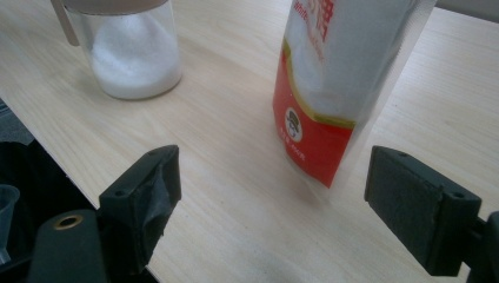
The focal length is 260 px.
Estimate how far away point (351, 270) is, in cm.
13.9
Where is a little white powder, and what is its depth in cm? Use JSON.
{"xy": [135, 61], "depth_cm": 20.8}
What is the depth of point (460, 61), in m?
0.314
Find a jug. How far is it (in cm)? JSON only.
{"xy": [121, 30], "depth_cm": 18.7}
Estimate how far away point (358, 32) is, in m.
0.100
